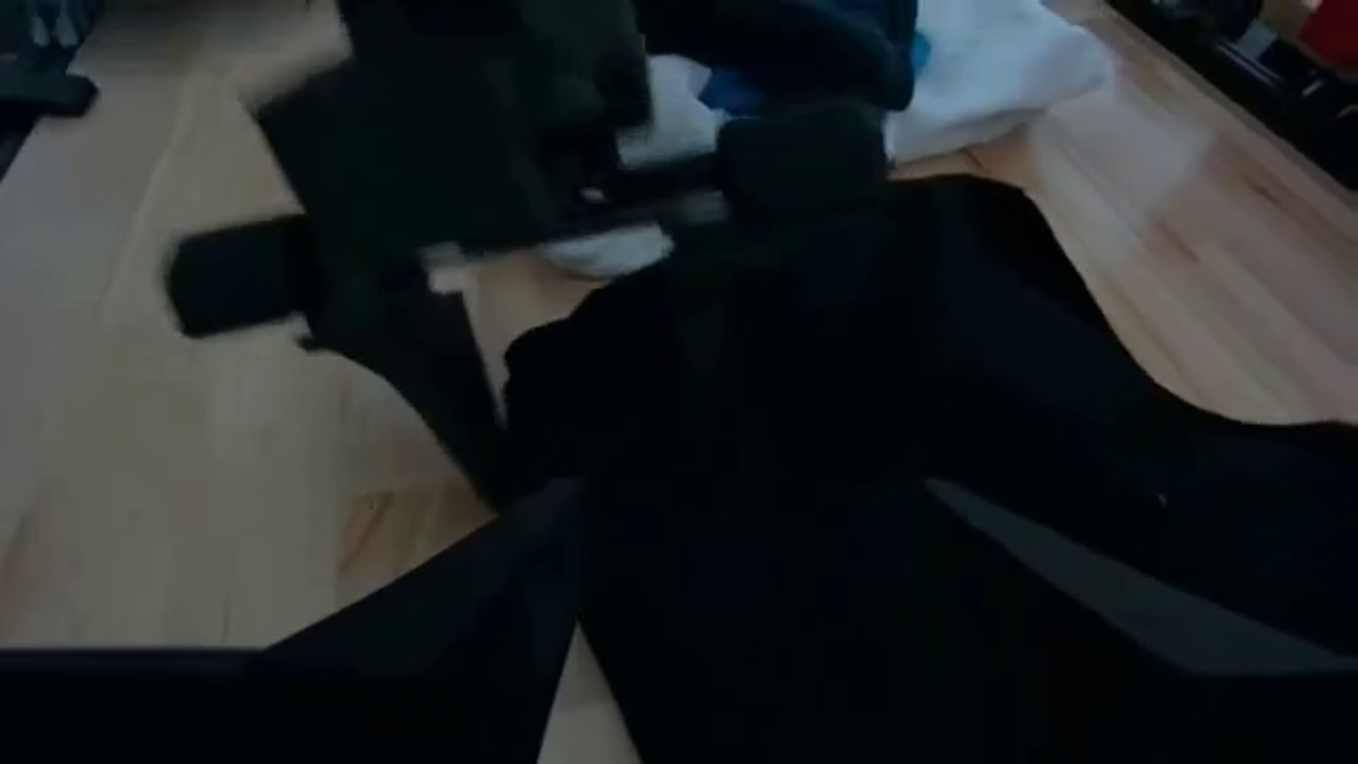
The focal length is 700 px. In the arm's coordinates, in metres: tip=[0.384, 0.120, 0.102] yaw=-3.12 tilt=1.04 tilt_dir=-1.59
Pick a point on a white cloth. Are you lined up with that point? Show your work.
White cloth: at (1015, 60)
Where the gripper would land if lowered vertically: (690, 693)
Error right in the image ≈ 0.165 m
Error up in the image ≈ 0.300 m
Image right, in the arm's axes = (cos(yaw), sin(yaw)) = (cos(-3.12), sin(-3.12)) = (-1.000, -0.022)
Image up, in the arm's axes = (-sin(yaw), cos(yaw)) = (0.022, -1.000)
Move = error right * image right + error up * image up = 0.165 * (-1.000, -0.022) + 0.300 * (0.022, -1.000) = (-0.158, -0.304) m
Goal = tip + move = (0.384, 0.120) + (-0.158, -0.304) = (0.226, -0.184) m
Length of the move = sqrt((-0.158)^2 + (-0.304)^2) = 0.343 m
Lined up (within 0.02 m)? 0.343 >= 0.02, so no
